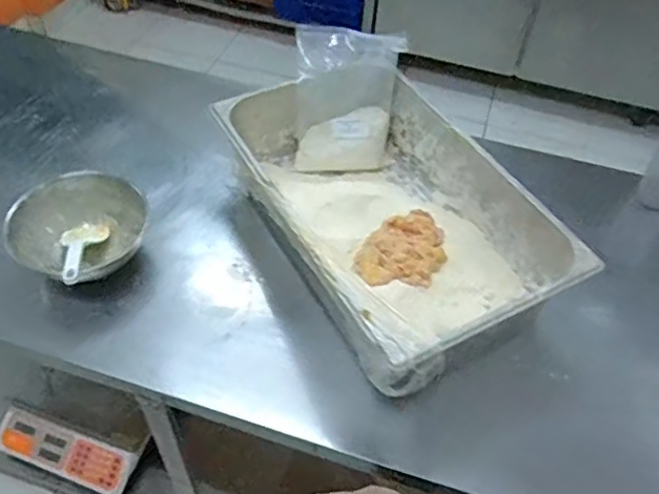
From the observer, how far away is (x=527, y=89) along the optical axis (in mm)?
2618

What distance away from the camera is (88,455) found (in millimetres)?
1376

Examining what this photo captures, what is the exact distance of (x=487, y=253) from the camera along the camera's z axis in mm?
966

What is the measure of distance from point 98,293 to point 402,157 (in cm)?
56.3

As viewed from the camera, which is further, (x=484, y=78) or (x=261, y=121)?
(x=484, y=78)

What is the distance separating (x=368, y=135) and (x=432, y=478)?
0.579 meters

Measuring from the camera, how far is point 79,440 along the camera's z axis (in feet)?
4.522

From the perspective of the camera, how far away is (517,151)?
3.677ft

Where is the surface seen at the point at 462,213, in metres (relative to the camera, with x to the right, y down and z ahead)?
(0.219, -0.055, 1.014)

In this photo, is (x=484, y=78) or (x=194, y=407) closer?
(x=194, y=407)

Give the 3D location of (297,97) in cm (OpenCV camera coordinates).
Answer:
(-5.3, -25.2, 103.6)

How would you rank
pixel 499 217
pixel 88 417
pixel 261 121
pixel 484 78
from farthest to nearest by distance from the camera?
pixel 484 78, pixel 88 417, pixel 261 121, pixel 499 217

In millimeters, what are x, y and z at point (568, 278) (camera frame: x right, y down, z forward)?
(296, 38, 766)

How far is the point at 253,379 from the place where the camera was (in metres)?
0.838

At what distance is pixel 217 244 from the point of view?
100.5cm

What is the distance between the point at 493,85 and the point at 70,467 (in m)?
2.129

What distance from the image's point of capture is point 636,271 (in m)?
0.974

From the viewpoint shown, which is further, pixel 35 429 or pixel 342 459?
pixel 35 429

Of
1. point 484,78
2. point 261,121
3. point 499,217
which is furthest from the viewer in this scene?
point 484,78

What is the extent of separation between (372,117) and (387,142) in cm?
6.6

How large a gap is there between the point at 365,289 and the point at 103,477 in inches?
37.98

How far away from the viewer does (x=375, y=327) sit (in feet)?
2.337

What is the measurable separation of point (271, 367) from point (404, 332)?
0.229 meters
